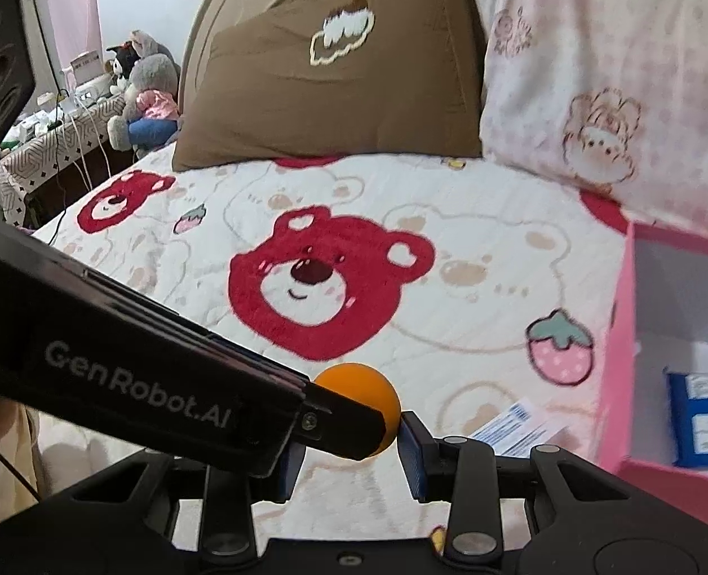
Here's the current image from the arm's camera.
1. What distance is pixel (265, 436) from the camera at?
roughly 69 millimetres
2. Find the distance between pixel (138, 234) and the camera.
roughly 627 millimetres
3. Estimate depth: pixel (598, 114).
roughly 415 millimetres
4. Give the depth of pixel (157, 485) relative to the camera.
roughly 68 millimetres
5. What depth would a depth sensor at the camera report for pixel (630, 353)?
roughly 178 millimetres
